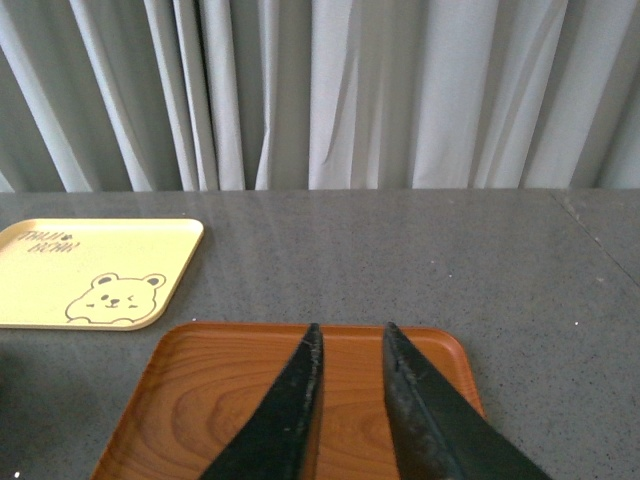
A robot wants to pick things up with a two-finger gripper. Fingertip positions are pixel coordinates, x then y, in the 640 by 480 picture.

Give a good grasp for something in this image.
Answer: [[444, 356], [470, 355]]

